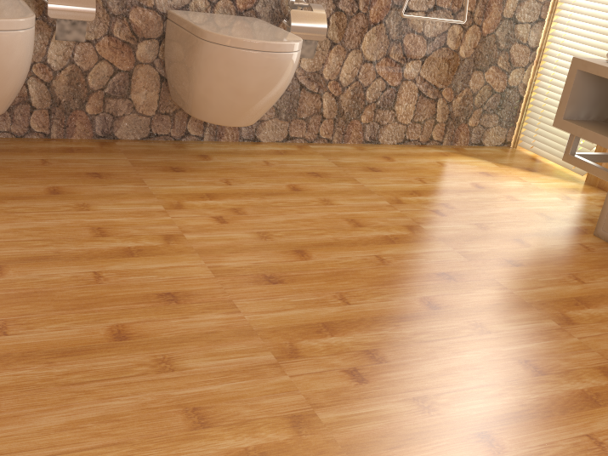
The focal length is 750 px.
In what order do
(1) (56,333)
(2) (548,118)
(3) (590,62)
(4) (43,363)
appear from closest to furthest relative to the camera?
(4) (43,363), (1) (56,333), (3) (590,62), (2) (548,118)

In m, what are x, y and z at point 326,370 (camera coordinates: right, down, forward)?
(0.05, 0.31, 1.64)

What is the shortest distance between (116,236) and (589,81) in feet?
6.06

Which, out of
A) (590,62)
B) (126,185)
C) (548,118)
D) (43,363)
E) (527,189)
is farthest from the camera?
(548,118)

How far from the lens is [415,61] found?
3.28 meters

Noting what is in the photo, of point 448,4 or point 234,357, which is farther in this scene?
point 448,4

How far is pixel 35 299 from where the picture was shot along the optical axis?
169 cm

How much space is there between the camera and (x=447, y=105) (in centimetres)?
346

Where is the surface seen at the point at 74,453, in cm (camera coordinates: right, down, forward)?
(-39, 38, 127)

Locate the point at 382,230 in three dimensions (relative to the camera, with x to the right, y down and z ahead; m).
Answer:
(0.25, 0.01, 2.45)

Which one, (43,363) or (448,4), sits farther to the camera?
(448,4)

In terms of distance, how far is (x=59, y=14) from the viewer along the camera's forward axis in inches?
94.4

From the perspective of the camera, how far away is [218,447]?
1345 mm

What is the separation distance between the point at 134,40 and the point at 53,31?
11.4 inches

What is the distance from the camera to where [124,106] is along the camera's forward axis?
2781 millimetres

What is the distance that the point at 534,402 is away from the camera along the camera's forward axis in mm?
1666

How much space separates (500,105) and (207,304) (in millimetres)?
2266

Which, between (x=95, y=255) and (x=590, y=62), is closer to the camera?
(x=95, y=255)

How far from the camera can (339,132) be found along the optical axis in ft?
10.7

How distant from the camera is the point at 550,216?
287cm

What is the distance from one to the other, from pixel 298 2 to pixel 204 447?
1.96m

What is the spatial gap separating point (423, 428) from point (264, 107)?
1406 mm

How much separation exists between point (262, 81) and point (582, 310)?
1.20 metres
